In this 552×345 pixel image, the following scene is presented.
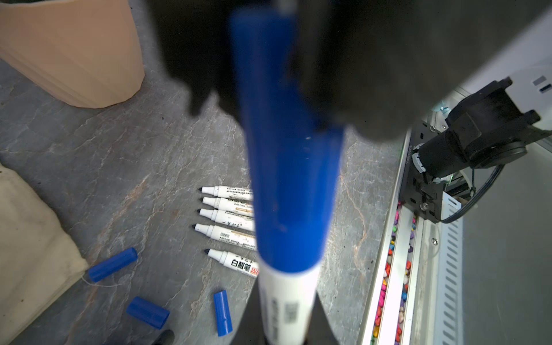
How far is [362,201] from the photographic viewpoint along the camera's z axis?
0.292m

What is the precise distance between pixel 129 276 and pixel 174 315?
57 millimetres

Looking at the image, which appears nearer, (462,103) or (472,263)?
(462,103)

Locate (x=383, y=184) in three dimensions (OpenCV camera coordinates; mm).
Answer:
(169, 22, 316)

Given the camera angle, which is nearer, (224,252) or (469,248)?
(224,252)

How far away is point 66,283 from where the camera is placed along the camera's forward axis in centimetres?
16.7

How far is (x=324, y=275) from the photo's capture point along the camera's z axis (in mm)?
236

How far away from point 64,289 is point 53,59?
0.191 m

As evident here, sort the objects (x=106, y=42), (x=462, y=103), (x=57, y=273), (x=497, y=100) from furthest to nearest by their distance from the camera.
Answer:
(x=462, y=103), (x=497, y=100), (x=106, y=42), (x=57, y=273)

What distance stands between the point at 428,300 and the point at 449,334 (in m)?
0.040

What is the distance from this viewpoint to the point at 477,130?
24.1 cm

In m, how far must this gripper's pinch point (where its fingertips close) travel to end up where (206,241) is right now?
0.150

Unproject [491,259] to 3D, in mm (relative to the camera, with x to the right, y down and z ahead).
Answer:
(340, 134, 311)

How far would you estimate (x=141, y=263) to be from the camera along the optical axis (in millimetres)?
195

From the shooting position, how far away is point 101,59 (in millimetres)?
195

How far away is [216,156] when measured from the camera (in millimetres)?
260

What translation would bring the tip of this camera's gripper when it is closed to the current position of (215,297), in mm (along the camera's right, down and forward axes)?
(-63, 67, 98)

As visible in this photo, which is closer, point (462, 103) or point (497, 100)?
point (497, 100)

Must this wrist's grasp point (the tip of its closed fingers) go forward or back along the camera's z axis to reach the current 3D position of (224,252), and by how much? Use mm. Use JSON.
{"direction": "forward", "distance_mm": 115}

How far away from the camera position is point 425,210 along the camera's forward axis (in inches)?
12.06

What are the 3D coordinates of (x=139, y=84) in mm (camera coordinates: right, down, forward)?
(-189, -108, 262)

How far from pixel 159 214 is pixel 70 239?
2.88 inches

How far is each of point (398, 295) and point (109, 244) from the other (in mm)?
341

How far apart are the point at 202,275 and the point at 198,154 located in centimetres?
13.5

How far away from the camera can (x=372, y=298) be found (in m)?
0.241

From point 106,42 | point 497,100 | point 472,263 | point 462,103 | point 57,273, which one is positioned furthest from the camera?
point 472,263

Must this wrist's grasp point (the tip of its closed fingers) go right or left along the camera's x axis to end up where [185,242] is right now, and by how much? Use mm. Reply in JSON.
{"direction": "left", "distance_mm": 102}
